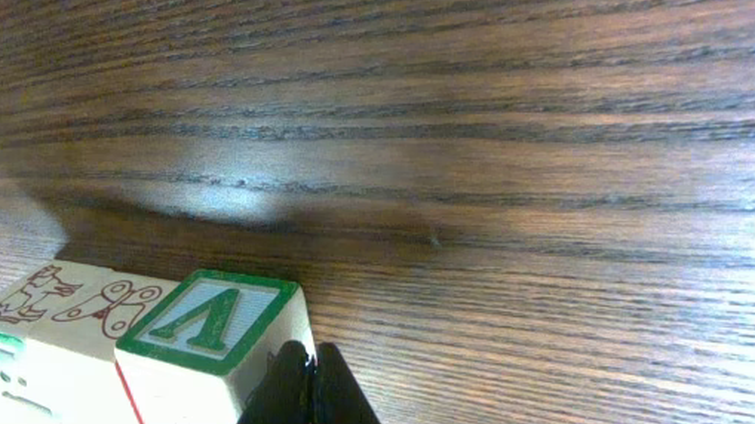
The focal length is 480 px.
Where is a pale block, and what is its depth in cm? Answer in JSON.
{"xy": [198, 352], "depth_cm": 9.0}
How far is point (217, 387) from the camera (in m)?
0.084
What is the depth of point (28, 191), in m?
0.140
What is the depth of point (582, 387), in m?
0.087
